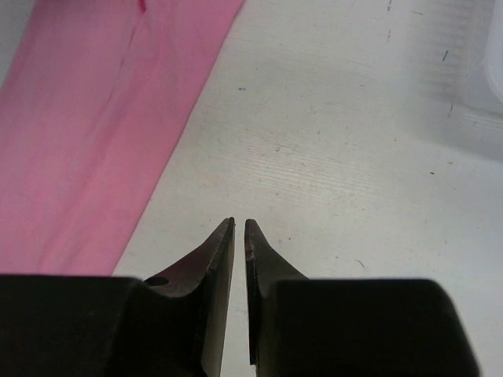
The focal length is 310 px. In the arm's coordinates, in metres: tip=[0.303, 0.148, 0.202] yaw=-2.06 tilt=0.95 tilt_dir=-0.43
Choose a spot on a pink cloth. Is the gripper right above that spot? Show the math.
Pink cloth: at (105, 78)
Spot straight below the gripper: (260, 218)
Error right in the picture ≈ -0.173 m
Error up in the picture ≈ 0.155 m
Picture right, in the arm's axes = (cos(yaw), sin(yaw)) = (cos(-2.06), sin(-2.06)) = (-0.470, -0.883)
Picture up, in the arm's axes = (-sin(yaw), cos(yaw)) = (0.883, -0.470)
Move = error right · picture right + error up · picture up = -0.173 · (-0.470, -0.883) + 0.155 · (0.883, -0.470) = (0.218, 0.080) m
New position = tip + move = (0.303, 0.148) + (0.218, 0.080) = (0.521, 0.228) m
Distance to move = √(0.218² + 0.080²) = 0.232 m
Lined up (within 0.02 m)? 0.232 ≥ 0.02, so no
